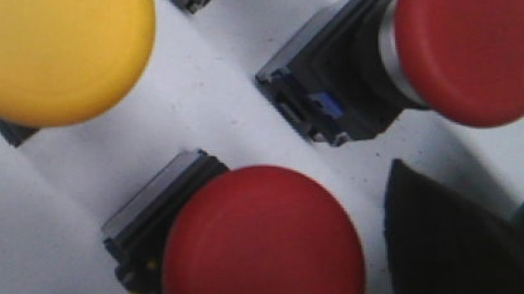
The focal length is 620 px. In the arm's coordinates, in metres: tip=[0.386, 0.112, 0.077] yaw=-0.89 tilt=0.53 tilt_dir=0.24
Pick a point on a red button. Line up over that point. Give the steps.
Red button: pixel (264, 264)
Spot straight below the gripper: (171, 258)
Gap right in the image ~ 0.014 m
Gap up in the image ~ 0.000 m
Image right, in the arm's axes = (cos(yaw), sin(yaw)) = (cos(-0.89), sin(-0.89)) = (0.629, -0.777)
Image up, in the arm's axes = (-sin(yaw), cos(yaw)) = (0.777, 0.629)
Move = gap right * image right + gap up * image up = 0.014 * (0.629, -0.777) + 0.000 * (0.777, 0.629) = (0.009, -0.011) m
Goal = tip + move = (0.386, 0.112) + (0.009, -0.011) = (0.395, 0.101) m
Distance to move = sqrt(0.009**2 + (-0.011)**2) = 0.014 m
Lined up before the move (within 0.02 m)? 0.014 < 0.02, so yes
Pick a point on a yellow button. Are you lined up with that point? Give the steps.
Yellow button: pixel (44, 19)
Spot straight below the gripper: (171, 258)
Gap right in the image ~ -0.026 m
Gap up in the image ~ 0.042 m
Image right, in the arm's axes = (cos(yaw), sin(yaw)) = (cos(-0.89), sin(-0.89)) = (0.629, -0.777)
Image up, in the arm's axes = (-sin(yaw), cos(yaw)) = (0.777, 0.629)
Move = gap right * image right + gap up * image up = -0.026 * (0.629, -0.777) + 0.042 * (0.777, 0.629) = (0.016, 0.047) m
Goal = tip + move = (0.386, 0.112) + (0.016, 0.047) = (0.402, 0.159) m
Distance to move = sqrt(0.016**2 + 0.047**2) = 0.050 m
Lined up (within 0.02 m)? 0.050 >= 0.02, so no
